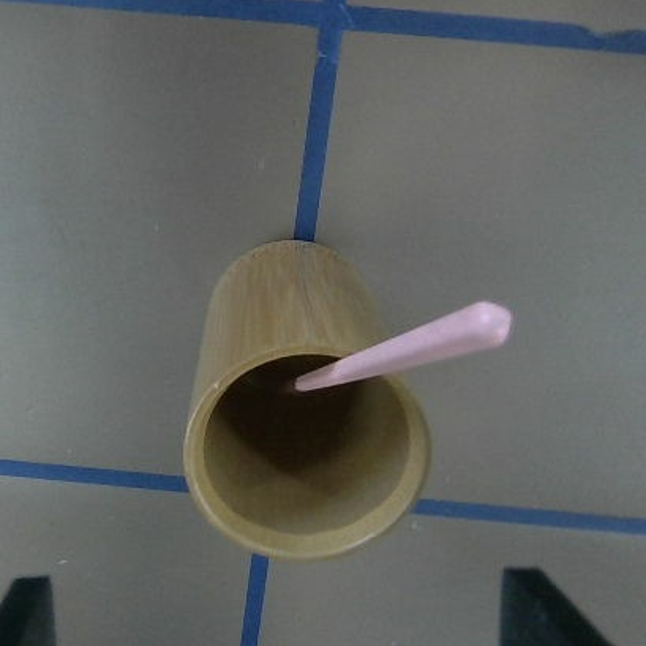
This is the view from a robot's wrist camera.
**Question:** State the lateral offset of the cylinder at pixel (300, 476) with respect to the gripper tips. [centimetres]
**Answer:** Estimate: 2.0 centimetres right.

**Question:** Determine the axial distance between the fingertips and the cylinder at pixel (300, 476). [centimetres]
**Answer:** The cylinder at pixel (300, 476) is 13.3 centimetres ahead.

